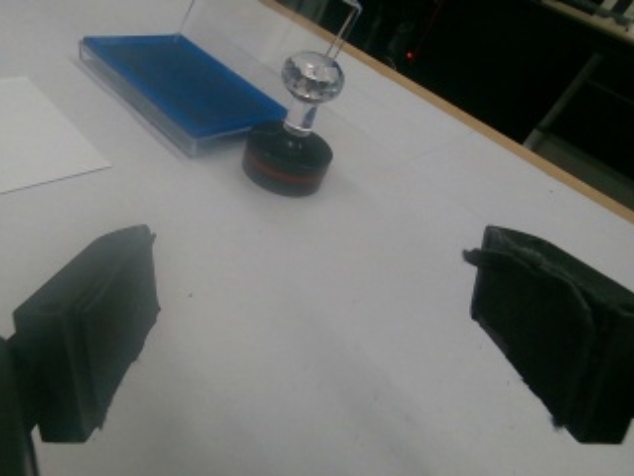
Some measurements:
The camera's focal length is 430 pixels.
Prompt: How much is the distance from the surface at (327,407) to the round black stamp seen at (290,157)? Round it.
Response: Estimated: 14 centimeters.

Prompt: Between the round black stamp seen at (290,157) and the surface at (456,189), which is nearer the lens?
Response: The round black stamp seen at (290,157), it seems.

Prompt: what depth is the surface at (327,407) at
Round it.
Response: I'd estimate 17 centimeters.

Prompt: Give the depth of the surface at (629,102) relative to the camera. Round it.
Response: Its depth is about 143 centimeters.

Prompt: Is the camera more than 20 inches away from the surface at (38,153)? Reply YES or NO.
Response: NO

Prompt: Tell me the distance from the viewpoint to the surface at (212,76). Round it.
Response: 31 centimeters from the camera.

